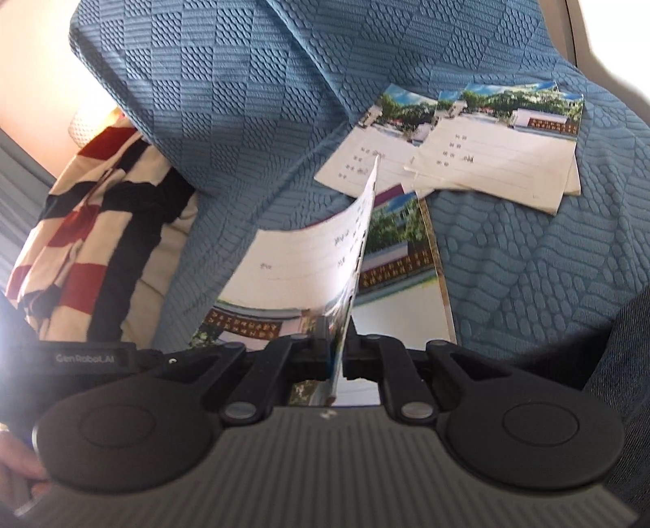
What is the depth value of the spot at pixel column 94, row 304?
That's 371 millimetres.
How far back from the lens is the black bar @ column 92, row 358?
Its depth is about 116 millimetres.
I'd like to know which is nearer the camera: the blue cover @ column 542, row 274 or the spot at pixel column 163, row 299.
The blue cover @ column 542, row 274 is closer.
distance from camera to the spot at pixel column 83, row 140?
The spot at pixel column 83, row 140 sits about 1650 millimetres away.
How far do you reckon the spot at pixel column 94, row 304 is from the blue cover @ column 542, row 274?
It's about 573 millimetres.
